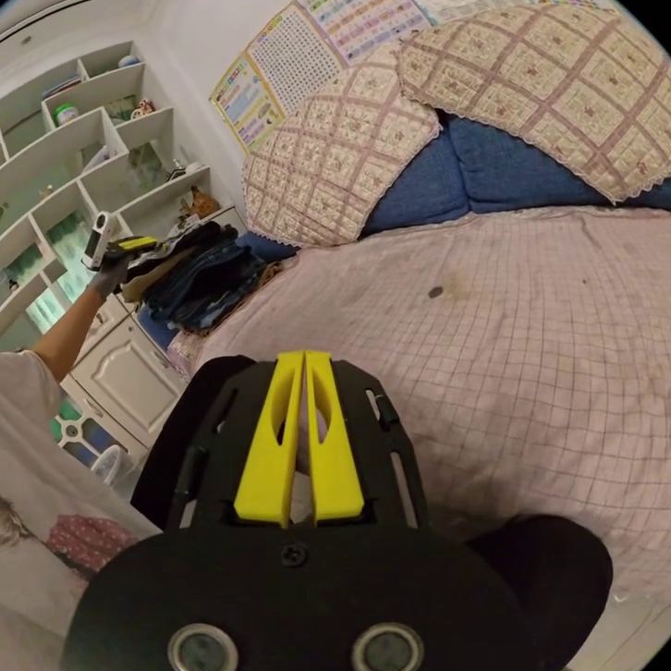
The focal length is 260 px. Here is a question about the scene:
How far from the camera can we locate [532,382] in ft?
0.861

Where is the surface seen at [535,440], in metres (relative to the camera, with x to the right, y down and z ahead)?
(0.218, 0.106, 0.217)

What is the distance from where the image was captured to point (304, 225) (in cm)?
119.7

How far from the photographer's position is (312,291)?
809 mm

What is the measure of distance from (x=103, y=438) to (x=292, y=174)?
87.47 inches

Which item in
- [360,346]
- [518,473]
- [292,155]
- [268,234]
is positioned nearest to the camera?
[518,473]

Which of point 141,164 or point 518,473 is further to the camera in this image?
point 141,164

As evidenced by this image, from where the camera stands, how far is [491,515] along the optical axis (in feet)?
0.663

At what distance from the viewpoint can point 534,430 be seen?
225 millimetres

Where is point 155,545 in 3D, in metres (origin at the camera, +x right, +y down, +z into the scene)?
(-0.038, 0.046, 0.035)

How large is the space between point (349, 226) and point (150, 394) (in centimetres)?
183.9

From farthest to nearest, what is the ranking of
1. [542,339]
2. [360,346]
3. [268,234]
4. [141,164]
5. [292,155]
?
1. [141,164]
2. [268,234]
3. [292,155]
4. [360,346]
5. [542,339]

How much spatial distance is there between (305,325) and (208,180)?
2284 mm

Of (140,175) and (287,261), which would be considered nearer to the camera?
(287,261)

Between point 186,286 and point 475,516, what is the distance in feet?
3.784

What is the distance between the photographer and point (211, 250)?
1021 millimetres

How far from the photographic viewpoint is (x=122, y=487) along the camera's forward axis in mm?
1011

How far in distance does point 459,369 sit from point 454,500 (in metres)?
0.171

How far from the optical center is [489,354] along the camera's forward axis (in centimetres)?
32.3

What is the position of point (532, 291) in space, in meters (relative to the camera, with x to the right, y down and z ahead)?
(0.344, -0.080, 0.376)

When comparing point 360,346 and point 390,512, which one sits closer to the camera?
point 390,512

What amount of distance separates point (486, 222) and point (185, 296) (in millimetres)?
1133

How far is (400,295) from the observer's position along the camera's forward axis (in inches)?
22.04
